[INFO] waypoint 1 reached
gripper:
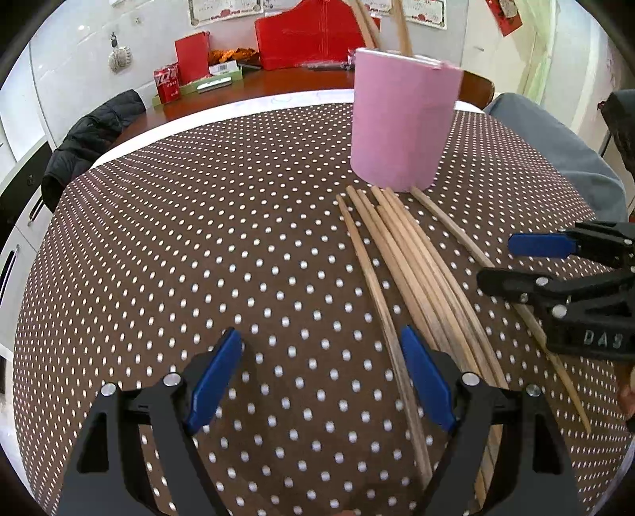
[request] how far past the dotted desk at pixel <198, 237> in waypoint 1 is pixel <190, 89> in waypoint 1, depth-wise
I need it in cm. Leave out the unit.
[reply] 33.0
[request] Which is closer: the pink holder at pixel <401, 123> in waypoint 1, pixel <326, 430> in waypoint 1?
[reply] pixel <326, 430> in waypoint 1
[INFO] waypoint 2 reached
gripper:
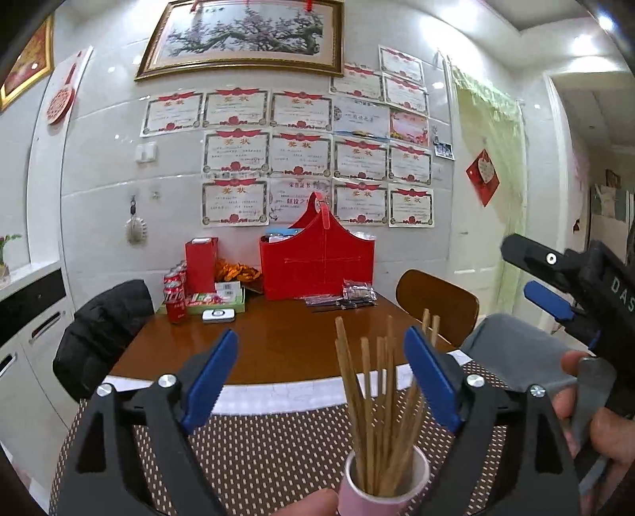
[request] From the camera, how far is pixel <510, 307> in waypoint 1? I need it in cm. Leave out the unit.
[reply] 12.9
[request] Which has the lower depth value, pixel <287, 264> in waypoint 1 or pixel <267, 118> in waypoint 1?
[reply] pixel <287, 264> in waypoint 1
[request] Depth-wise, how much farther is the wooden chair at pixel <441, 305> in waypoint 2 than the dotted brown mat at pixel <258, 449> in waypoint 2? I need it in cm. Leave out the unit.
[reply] 53.8
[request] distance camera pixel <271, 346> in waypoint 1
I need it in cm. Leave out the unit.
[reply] 12.2
